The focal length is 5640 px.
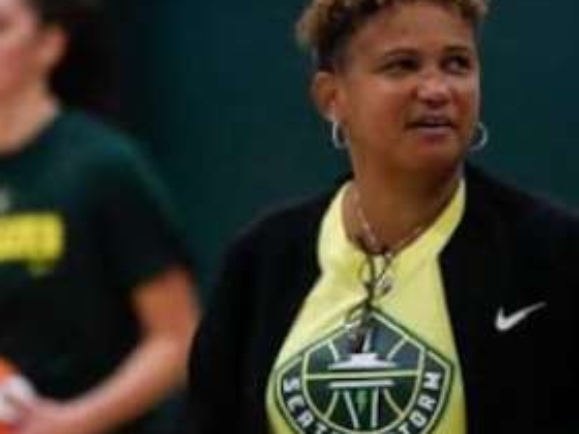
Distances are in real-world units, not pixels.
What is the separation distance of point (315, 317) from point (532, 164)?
602 centimetres

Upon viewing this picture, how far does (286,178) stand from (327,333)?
6.93 m

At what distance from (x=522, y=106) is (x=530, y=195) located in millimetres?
5776

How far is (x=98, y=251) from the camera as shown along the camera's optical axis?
511 inches

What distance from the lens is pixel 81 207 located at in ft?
42.5

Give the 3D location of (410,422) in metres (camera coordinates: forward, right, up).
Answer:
(7.43, 0.16, -0.27)

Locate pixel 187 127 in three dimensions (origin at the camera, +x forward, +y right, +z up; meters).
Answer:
(14.84, -0.27, 0.24)

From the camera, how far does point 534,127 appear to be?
44.7 feet

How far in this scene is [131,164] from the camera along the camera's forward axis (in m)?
12.9

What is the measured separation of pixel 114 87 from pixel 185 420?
5.87 m

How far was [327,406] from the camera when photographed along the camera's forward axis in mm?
7501

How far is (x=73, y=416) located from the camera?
12.5 m

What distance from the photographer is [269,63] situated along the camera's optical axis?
1457cm

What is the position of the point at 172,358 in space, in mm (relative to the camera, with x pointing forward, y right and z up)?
(12653, -262, -317)

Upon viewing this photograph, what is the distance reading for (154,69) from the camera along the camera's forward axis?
1495 centimetres

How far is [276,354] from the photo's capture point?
766cm

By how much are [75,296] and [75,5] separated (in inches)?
34.1
